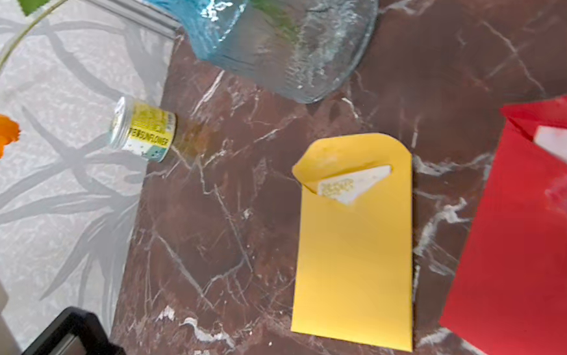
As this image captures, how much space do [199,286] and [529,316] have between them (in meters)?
0.349

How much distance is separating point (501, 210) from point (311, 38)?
176 millimetres

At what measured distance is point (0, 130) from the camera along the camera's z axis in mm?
351

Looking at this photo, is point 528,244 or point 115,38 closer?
point 528,244

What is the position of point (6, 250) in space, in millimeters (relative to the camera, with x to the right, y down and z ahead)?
(-448, 110, 673)

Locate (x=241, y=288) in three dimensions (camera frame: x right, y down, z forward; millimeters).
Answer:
(-43, 97, 423)

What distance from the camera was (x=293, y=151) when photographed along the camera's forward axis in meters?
0.406

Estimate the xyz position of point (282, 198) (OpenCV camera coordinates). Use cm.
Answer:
(-0.4, 1.7, 40.6)

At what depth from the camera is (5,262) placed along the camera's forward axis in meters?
0.670

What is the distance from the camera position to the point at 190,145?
2.042 feet

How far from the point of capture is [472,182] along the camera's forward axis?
259 mm

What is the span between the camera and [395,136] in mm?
313

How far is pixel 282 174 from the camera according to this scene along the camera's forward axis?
41.5 centimetres

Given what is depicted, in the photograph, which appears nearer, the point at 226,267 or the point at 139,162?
the point at 226,267

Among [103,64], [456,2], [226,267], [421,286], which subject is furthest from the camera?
[103,64]

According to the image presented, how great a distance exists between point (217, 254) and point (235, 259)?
0.038m

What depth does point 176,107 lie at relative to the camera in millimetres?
712

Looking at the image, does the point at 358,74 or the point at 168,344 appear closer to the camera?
the point at 358,74

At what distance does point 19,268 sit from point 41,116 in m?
0.240

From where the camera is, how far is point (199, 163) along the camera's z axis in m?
0.579

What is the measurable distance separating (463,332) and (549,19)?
161 mm

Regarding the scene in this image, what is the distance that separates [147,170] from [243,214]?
36.9 centimetres

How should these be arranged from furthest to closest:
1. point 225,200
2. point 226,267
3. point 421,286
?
1. point 225,200
2. point 226,267
3. point 421,286
